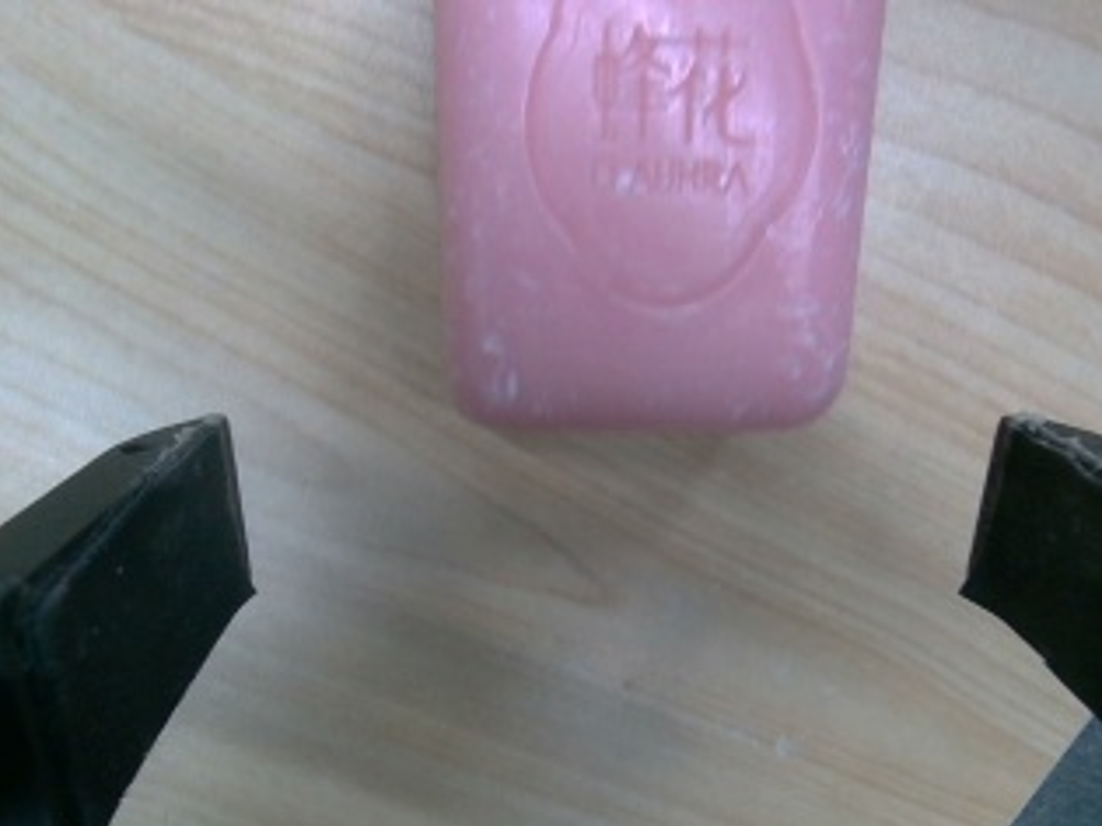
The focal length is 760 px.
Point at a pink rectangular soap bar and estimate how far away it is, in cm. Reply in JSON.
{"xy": [662, 211], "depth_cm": 8.6}
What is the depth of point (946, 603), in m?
0.135
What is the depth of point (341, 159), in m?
0.109
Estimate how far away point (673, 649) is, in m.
0.134
